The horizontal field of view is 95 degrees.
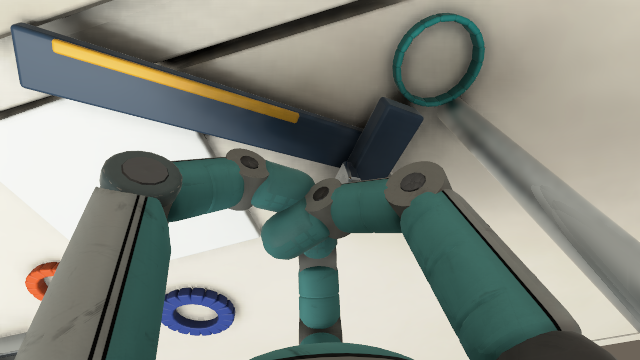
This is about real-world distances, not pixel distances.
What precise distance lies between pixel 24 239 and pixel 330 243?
9.37 inches

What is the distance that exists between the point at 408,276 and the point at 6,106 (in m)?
0.306

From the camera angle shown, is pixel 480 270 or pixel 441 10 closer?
pixel 480 270

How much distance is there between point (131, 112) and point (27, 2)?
0.054 metres

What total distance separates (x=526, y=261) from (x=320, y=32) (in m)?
0.267

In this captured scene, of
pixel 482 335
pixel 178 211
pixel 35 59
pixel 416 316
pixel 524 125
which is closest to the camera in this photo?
pixel 482 335

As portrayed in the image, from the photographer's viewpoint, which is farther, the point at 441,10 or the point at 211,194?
the point at 441,10

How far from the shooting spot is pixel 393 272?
0.875ft

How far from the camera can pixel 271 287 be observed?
0.887 feet

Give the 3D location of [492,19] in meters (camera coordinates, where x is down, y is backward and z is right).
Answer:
(-0.082, -0.150, 0.088)

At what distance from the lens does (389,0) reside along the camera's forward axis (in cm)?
15.7

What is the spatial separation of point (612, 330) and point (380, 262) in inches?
13.05

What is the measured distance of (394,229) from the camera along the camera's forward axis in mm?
107

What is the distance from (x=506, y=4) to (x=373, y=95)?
0.077m

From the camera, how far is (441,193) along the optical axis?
92 millimetres

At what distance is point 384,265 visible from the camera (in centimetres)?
26.0

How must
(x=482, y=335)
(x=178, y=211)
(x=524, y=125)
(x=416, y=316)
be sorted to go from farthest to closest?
(x=416, y=316), (x=524, y=125), (x=178, y=211), (x=482, y=335)

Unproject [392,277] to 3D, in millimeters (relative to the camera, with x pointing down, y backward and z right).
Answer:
(90, -271, 67)

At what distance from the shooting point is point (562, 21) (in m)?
0.153

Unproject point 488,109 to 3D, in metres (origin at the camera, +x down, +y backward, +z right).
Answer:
(-0.043, -0.179, 0.102)

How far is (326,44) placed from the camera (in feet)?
0.503

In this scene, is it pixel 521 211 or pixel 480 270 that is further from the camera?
pixel 521 211

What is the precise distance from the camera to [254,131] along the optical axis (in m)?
0.163
